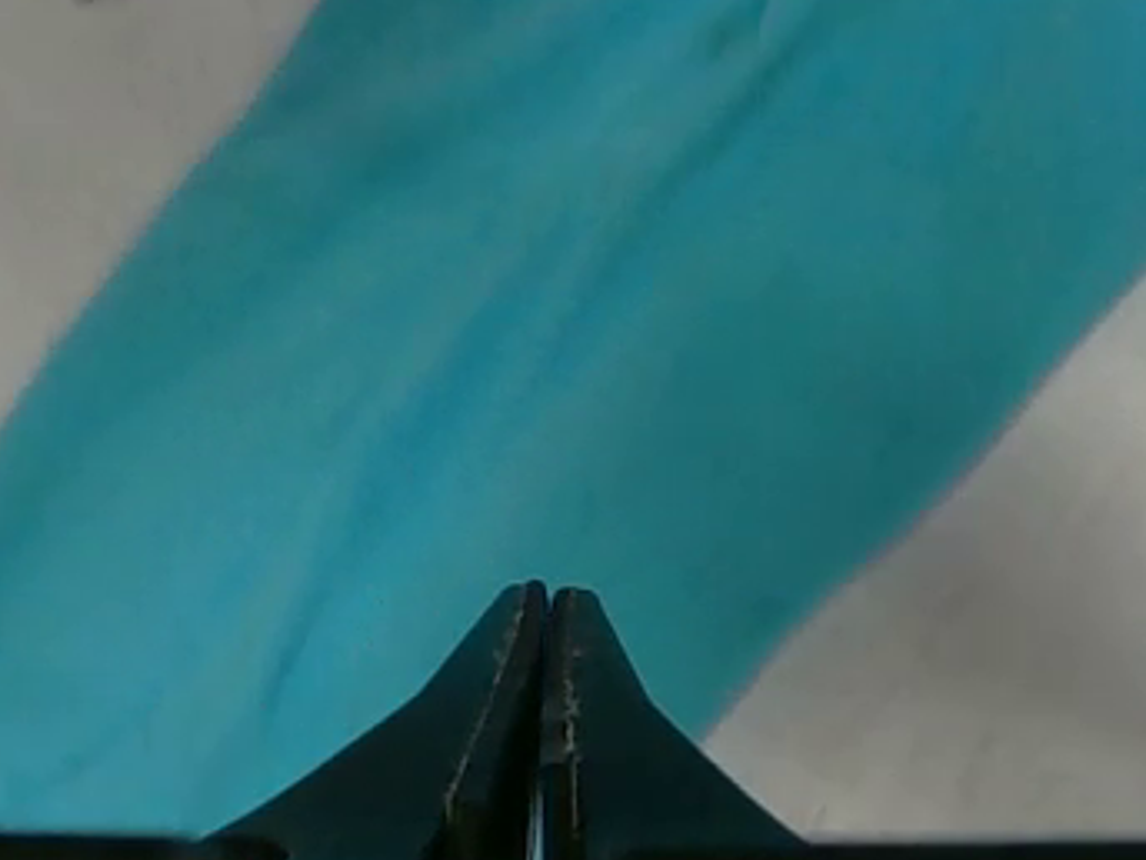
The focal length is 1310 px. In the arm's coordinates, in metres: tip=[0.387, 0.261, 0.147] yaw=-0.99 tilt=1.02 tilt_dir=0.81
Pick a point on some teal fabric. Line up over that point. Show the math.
Teal fabric: at (804, 25)
Spot straight below the gripper: (780, 609)
Error right in the picture ≈ 0.008 m
Error up in the picture ≈ 0.117 m
Picture right, in the arm's axes = (cos(yaw), sin(yaw)) = (cos(-0.99), sin(-0.99)) = (0.549, -0.836)
Picture up, in the arm's axes = (-sin(yaw), cos(yaw)) = (0.836, 0.549)
Move = error right × picture right + error up × picture up = 0.008 × (0.549, -0.836) + 0.117 × (0.836, 0.549) = (0.102, 0.058) m
Goal = tip + move = (0.387, 0.261) + (0.102, 0.058) = (0.489, 0.319) m
Distance to move = √(0.102² + 0.058²) = 0.117 m
Lined up before moving (within 0.02 m)? 0.117 ≥ 0.02, so no
